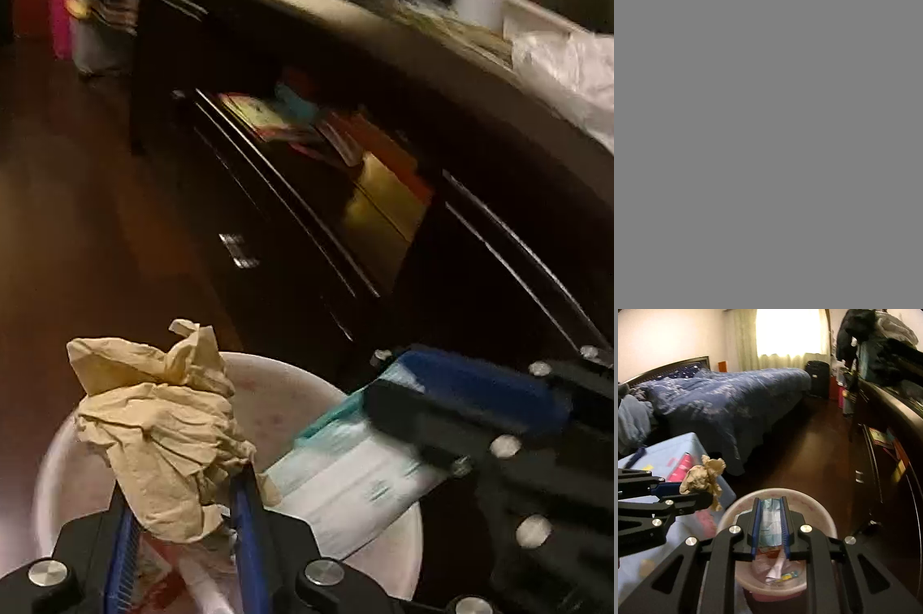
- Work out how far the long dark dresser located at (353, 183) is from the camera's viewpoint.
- About 0.734 meters
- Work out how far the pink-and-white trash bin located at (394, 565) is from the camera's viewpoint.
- About 0.261 meters
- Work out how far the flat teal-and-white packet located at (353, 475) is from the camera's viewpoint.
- About 0.144 meters
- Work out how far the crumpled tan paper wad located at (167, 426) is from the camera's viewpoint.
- About 0.101 meters
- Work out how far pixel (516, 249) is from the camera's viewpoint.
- About 0.373 meters
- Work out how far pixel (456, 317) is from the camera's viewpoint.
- About 0.440 meters
